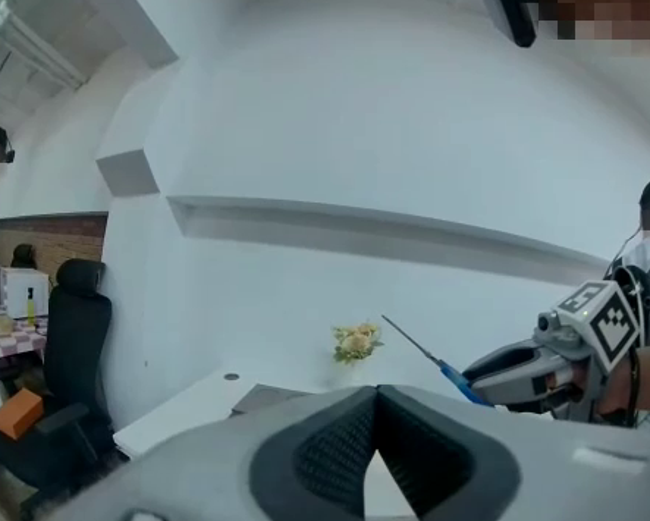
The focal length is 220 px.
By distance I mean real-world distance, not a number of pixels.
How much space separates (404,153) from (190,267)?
1.107 m

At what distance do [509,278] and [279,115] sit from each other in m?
1.302

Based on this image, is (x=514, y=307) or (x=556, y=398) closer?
(x=556, y=398)

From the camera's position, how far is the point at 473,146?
2.478 ft

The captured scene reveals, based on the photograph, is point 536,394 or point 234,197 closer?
point 536,394

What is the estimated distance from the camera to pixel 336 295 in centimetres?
94.4

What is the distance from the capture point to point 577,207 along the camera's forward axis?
0.635m

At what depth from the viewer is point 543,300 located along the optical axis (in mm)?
770

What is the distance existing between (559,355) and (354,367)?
866 mm

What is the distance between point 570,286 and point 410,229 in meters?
1.003

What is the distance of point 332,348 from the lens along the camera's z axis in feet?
3.027

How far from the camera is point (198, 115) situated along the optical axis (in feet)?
3.248

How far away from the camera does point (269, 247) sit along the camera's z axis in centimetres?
101.3

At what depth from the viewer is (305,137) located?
0.870 m

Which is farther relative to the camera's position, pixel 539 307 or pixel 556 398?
pixel 539 307

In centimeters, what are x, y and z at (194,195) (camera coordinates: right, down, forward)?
(-57.2, -28.2, 93.0)

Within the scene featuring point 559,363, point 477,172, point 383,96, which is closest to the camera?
point 559,363

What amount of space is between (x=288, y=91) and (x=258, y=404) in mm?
1247

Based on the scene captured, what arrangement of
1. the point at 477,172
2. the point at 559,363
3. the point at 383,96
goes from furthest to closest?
the point at 383,96, the point at 477,172, the point at 559,363

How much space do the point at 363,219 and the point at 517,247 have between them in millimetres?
782

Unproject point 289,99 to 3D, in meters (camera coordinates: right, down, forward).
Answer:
(-0.186, -0.724, 0.912)

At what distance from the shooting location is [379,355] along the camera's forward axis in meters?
0.887

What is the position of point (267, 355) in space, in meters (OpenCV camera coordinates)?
(-0.273, 0.426, 0.965)
